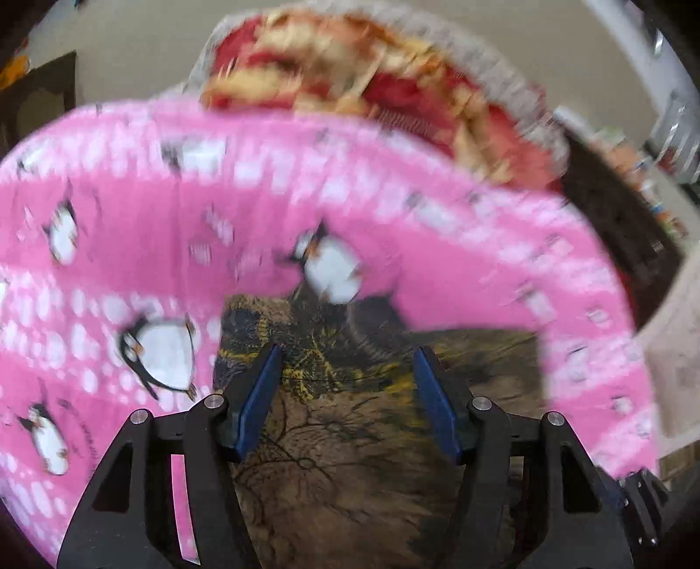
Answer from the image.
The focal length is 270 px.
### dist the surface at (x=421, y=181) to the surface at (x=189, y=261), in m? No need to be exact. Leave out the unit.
0.21

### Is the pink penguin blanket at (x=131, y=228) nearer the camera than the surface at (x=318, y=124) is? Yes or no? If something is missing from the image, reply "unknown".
yes

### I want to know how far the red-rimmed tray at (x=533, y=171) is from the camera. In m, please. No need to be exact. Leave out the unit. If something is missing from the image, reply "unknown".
unknown

